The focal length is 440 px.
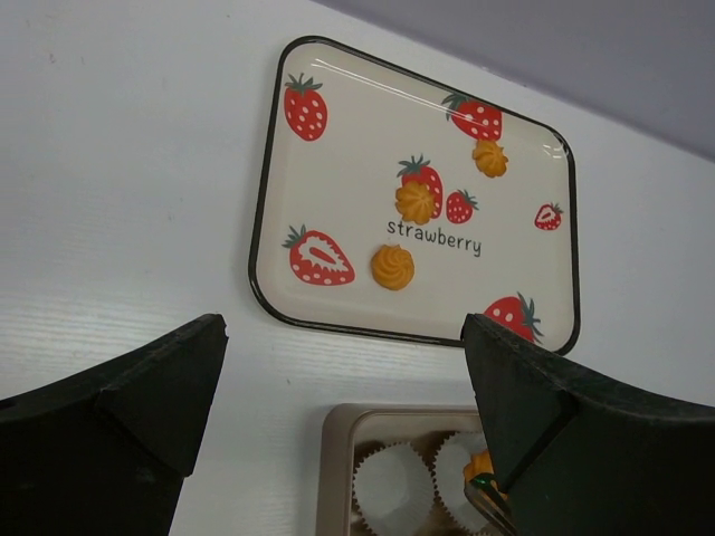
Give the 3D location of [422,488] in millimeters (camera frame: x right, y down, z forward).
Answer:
(50, 173, 352)

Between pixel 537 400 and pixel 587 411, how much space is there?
1.9 centimetres

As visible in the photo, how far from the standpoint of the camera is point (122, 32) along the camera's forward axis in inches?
13.37

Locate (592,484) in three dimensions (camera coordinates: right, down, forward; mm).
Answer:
(37, 34, 70)

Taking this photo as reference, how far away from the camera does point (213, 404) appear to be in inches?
12.58

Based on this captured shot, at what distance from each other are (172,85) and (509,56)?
35.8cm

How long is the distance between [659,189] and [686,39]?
0.679 ft

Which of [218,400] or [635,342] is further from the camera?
[635,342]

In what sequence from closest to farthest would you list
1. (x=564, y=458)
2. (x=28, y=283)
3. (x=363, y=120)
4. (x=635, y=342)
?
(x=564, y=458)
(x=28, y=283)
(x=363, y=120)
(x=635, y=342)

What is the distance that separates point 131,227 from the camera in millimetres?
318

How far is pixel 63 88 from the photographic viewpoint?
1.036 ft

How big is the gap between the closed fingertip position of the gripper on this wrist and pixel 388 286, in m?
0.243

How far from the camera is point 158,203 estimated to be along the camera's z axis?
328 mm

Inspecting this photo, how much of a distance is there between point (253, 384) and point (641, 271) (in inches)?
19.42

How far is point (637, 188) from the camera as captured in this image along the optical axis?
1.877 feet

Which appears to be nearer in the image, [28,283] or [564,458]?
[564,458]

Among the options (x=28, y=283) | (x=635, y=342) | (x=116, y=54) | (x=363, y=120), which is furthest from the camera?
(x=635, y=342)

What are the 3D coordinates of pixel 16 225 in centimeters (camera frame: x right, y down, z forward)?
(-23.1, -3.3, 29.0)

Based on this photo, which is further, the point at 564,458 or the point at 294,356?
the point at 294,356

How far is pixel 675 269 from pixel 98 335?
2.169ft

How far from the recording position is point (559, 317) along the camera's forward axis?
470 millimetres

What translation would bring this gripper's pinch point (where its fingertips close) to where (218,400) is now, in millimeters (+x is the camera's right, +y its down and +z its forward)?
(-99, 77, 172)

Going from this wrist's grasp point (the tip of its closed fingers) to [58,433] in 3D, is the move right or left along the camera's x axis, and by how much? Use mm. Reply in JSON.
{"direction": "left", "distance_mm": 42}

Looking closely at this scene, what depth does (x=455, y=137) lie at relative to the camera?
1.496 feet

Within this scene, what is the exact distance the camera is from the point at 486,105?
474 millimetres

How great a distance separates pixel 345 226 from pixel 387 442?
0.189 meters

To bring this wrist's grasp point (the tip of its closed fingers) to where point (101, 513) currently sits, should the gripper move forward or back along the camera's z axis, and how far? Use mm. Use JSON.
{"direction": "back", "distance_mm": 70}
